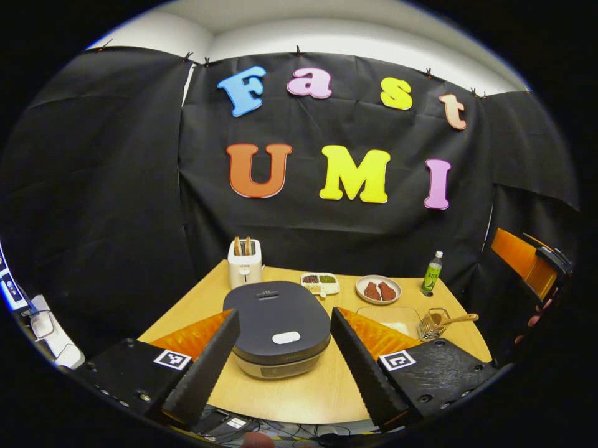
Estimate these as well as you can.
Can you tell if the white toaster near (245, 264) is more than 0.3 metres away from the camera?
yes
